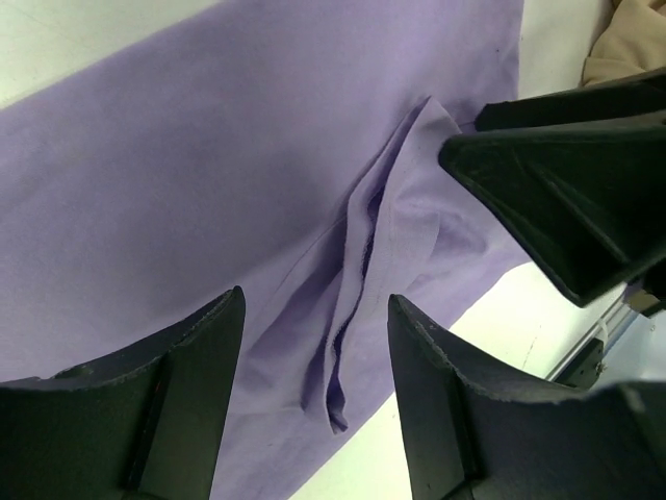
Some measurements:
What lateral offset do the fingertips have to make up to be aligned with the cloth @ (x=630, y=49)?
A: 0.209 m left
B: 0.209 m right
=> B
How far is the lavender purple soft-cloth t-shirt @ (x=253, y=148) from where the fingertips are?
A: 0.106 m
B: 0.068 m
=> B
What's the depth to the cloth @ (x=630, y=49)?
A: 0.920 m
B: 0.618 m
C: 0.278 m
D: 0.415 m
=> C
